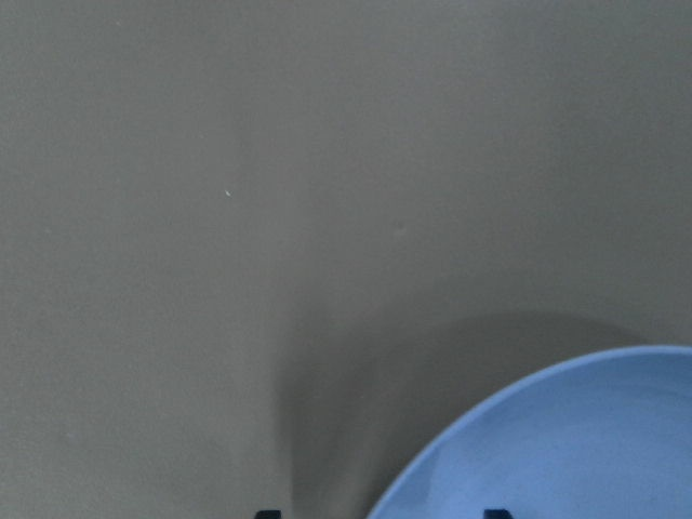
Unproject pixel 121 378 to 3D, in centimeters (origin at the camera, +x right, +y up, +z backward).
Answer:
(-7.0, -3.6, -15.5)

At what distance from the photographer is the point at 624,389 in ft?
0.565

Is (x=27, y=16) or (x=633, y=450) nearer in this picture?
(x=27, y=16)

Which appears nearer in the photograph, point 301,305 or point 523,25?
point 301,305

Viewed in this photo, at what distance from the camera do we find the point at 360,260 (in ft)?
0.559

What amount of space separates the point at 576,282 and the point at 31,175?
0.186 m

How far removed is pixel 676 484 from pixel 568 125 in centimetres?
13.6

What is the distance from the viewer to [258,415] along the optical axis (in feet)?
0.531

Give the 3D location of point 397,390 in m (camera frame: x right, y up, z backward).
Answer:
(0.017, -0.043, -0.170)

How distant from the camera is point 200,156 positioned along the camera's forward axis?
0.163 m

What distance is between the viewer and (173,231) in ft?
0.527

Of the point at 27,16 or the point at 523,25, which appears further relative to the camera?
the point at 523,25

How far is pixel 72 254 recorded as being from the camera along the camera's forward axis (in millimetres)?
155

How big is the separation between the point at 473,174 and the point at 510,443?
0.307 ft

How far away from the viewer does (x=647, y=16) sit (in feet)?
0.644

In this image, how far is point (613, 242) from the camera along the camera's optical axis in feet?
0.615

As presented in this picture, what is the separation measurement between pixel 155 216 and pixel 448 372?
11.0cm

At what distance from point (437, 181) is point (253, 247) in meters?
0.068

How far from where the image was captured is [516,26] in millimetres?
186

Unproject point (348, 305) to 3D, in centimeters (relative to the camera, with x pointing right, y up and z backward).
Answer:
(0.1, -1.4, -16.9)

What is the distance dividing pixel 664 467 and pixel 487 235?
0.344 feet
